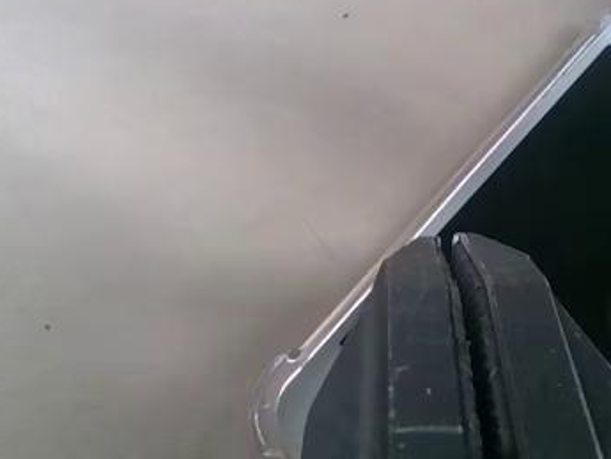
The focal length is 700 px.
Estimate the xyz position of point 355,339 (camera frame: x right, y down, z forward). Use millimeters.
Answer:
(6, 13, 80)

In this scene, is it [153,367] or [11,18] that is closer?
[153,367]

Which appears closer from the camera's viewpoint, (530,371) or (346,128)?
(530,371)

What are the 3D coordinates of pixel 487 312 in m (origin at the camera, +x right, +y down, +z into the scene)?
(0.019, 0.009, 0.070)

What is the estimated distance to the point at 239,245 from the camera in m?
0.114

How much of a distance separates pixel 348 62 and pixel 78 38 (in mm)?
51

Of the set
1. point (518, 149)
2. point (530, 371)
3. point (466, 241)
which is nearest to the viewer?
point (530, 371)

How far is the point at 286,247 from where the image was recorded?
115mm

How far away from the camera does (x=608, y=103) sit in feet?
0.428

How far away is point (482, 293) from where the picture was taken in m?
0.073

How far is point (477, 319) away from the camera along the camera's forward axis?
70 mm

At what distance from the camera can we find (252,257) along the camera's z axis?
0.371 feet

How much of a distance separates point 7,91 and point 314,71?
55mm

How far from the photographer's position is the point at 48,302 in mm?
110

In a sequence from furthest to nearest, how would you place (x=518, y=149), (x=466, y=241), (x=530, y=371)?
(x=518, y=149) → (x=466, y=241) → (x=530, y=371)

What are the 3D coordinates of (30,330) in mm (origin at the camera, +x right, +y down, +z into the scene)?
(-40, 15, 107)

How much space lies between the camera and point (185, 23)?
13.9 cm

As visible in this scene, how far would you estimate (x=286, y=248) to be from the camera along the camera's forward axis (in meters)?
0.114

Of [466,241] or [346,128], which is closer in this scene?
[466,241]

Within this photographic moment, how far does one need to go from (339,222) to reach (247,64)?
0.126 feet

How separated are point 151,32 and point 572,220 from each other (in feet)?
0.282
